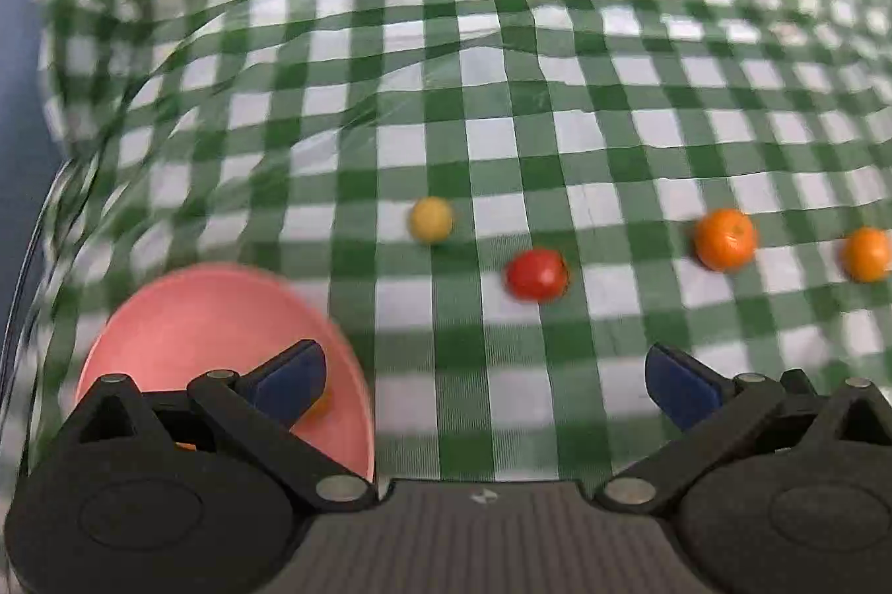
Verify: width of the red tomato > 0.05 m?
no
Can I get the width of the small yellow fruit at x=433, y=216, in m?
about 0.027 m
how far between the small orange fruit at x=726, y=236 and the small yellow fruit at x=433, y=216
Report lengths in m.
about 0.179 m
